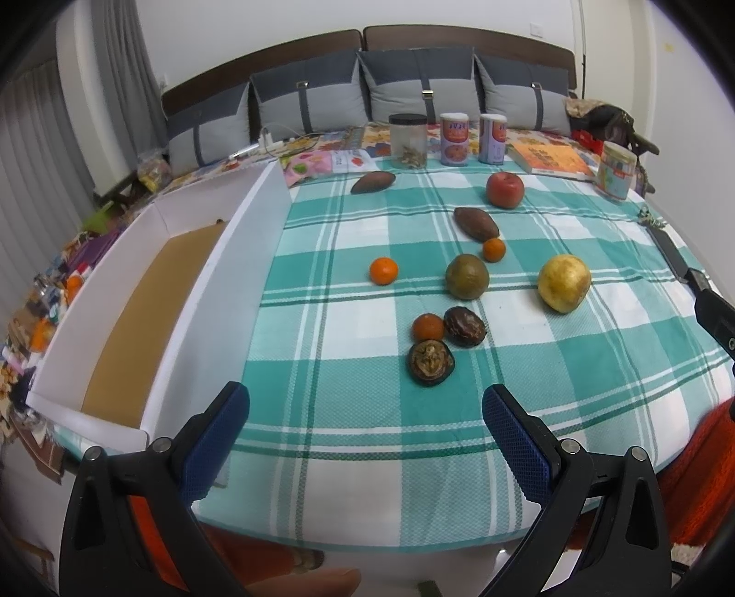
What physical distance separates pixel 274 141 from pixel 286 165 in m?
0.828

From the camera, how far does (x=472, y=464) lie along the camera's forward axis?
0.610ft

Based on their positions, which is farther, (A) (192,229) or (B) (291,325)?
(A) (192,229)

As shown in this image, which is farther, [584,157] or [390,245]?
[584,157]

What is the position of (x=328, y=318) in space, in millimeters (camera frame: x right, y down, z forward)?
(-39, 15, 310)

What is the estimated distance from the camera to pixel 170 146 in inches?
45.33

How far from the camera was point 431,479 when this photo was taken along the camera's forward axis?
184mm

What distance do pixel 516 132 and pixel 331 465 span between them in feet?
4.872

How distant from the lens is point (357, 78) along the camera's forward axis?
105.5 centimetres

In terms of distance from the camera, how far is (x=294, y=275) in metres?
0.366

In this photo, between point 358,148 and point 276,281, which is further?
point 358,148

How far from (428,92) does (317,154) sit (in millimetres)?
895

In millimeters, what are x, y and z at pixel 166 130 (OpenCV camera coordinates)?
(-1246, -1094, 1209)

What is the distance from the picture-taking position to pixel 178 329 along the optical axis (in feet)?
0.615

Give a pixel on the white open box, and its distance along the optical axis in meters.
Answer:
(138, 330), 0.331 meters

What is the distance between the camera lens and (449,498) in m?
0.171

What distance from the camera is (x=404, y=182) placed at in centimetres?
51.6

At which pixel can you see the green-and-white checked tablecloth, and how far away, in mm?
(460, 413), 218 mm

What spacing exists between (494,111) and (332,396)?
1507 mm
